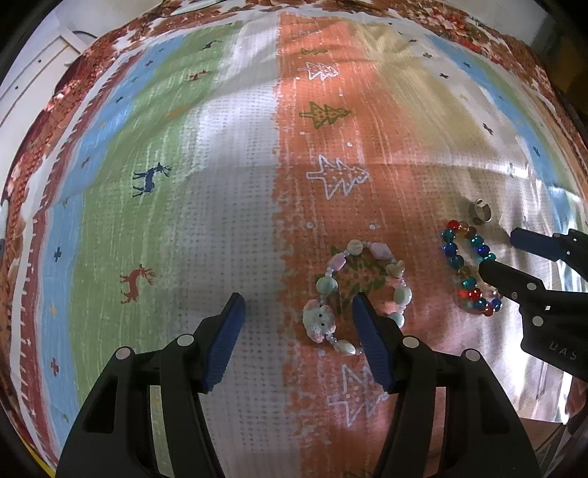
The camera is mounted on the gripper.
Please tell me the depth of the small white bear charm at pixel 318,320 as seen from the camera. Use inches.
4.4
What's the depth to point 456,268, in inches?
4.7
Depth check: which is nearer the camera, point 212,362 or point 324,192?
point 212,362
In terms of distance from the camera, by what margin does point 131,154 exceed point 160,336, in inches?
1.8
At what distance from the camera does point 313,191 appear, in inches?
5.5
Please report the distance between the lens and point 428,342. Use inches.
4.3
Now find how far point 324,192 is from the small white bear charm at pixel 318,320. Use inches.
3.0
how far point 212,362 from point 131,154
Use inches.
7.5
